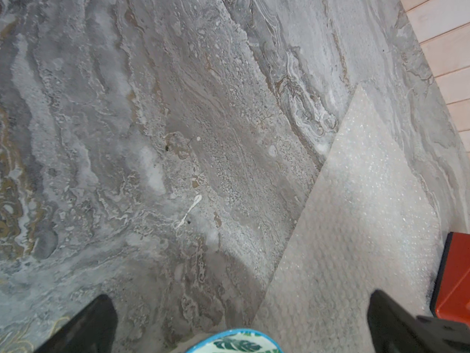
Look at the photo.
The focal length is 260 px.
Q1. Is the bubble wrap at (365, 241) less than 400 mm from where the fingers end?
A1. Yes.

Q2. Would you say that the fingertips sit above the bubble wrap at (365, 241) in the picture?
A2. No.

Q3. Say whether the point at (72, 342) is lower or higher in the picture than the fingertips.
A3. Lower.

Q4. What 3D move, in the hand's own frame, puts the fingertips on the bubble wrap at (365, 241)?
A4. Right: 154 mm, then down: 140 mm, then forward: 176 mm.

